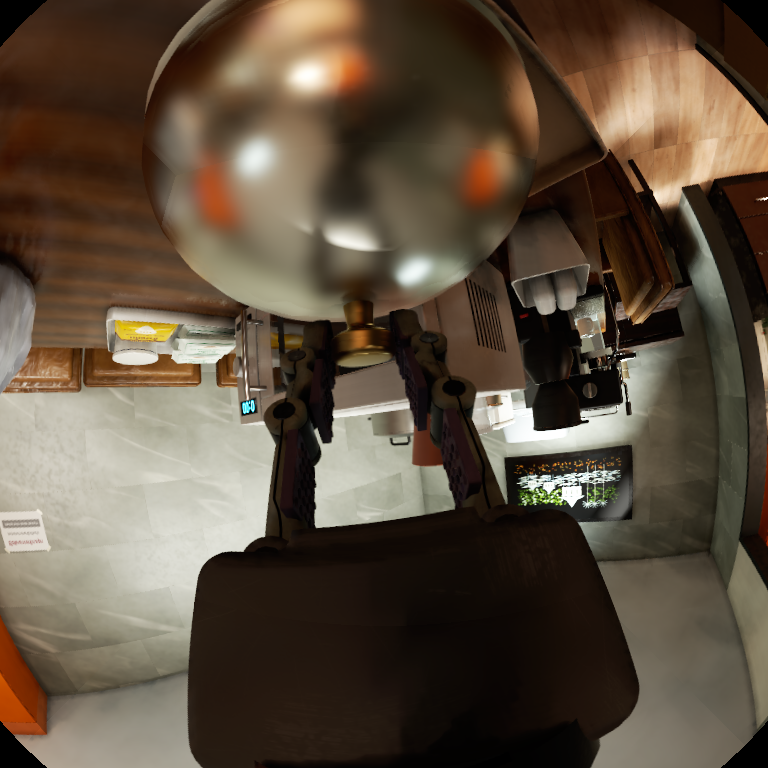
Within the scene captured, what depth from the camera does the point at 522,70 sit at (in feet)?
0.256

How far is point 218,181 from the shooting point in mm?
79

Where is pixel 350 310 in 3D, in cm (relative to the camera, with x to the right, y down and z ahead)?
(-1.5, -3.4, 13.7)

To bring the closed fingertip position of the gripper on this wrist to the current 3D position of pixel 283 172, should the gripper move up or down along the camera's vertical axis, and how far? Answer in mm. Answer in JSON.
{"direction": "up", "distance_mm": 52}

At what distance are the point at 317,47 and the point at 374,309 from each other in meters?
0.121

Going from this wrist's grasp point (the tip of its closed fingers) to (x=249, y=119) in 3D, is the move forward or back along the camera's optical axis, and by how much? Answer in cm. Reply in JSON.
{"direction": "back", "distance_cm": 7.6}

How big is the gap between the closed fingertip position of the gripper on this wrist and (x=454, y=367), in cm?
21.0

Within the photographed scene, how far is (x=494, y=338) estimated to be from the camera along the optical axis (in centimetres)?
45.1

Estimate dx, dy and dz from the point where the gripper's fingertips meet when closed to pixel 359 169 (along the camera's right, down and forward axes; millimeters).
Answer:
(1, -53, -60)

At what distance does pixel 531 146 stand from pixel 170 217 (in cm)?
16.3

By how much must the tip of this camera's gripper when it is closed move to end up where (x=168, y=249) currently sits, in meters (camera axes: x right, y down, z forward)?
(-0.304, -0.181, 0.201)

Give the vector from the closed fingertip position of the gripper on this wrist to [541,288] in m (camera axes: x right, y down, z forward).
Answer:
(0.233, -0.122, 0.245)

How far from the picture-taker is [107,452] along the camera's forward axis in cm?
108.8

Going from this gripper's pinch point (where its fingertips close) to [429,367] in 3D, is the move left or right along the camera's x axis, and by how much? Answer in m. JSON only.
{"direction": "right", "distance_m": 0.025}

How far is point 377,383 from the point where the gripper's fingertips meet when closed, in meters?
0.204

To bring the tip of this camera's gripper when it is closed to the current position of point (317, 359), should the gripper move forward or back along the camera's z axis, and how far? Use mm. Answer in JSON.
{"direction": "back", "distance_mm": 20}

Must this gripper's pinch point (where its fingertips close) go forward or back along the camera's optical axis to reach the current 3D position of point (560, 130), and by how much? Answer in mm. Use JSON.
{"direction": "forward", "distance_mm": 68}

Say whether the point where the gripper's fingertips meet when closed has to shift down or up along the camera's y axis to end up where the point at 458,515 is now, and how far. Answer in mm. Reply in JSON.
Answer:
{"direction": "down", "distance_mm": 39}

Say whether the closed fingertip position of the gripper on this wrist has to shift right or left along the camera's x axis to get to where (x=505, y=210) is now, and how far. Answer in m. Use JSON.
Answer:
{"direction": "right", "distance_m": 0.064}
